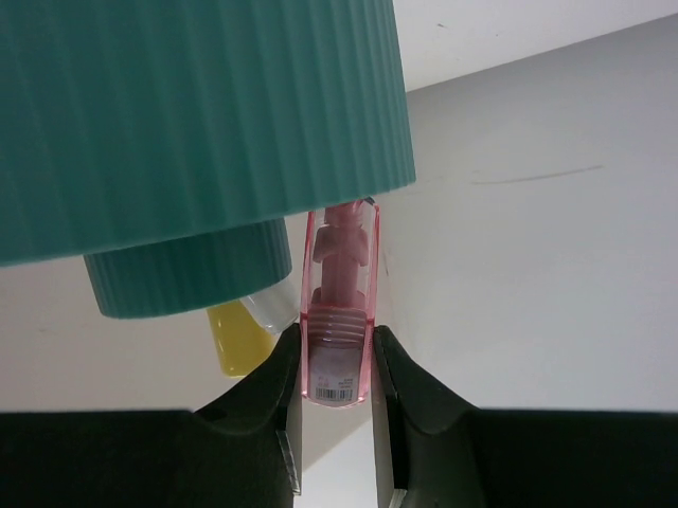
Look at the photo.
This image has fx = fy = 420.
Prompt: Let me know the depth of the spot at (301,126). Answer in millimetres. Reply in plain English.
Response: The spot at (301,126) is at a depth of 76 mm.

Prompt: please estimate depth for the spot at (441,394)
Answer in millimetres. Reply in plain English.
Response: The distance between the lens and the spot at (441,394) is 76 mm.

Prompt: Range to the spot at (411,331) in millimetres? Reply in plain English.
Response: The spot at (411,331) sits 808 mm from the camera.

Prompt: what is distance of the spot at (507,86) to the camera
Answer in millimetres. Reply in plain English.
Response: Looking through the camera, the spot at (507,86) is about 549 mm away.

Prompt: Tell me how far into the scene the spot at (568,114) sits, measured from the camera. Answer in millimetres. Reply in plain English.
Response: The spot at (568,114) lies at roughly 512 mm from the camera.

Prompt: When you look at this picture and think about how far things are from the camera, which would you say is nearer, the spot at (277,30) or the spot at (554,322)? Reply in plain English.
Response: In this photo, of the spot at (277,30) and the spot at (554,322), the one closer to the camera is the spot at (277,30).

